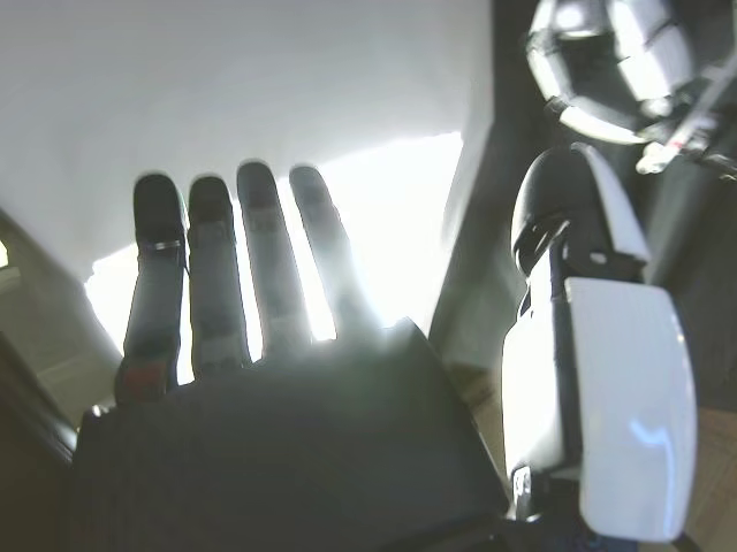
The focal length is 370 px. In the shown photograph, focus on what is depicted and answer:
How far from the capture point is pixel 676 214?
698 millimetres

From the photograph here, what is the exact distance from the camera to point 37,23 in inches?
8.05

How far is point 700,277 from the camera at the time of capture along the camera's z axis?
27.60 inches

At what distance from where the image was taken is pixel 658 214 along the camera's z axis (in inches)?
28.42

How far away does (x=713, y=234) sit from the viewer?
0.662 meters

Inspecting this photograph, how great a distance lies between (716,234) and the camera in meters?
0.658

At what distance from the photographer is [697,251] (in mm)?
692
